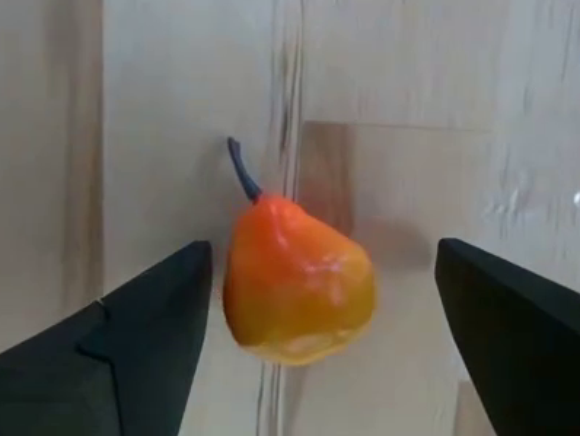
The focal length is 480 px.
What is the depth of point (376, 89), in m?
0.105
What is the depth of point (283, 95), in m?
0.104
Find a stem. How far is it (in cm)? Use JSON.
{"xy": [254, 191], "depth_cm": 10.6}
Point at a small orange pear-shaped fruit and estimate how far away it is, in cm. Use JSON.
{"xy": [299, 286], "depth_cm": 8.4}
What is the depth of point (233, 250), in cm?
9.3
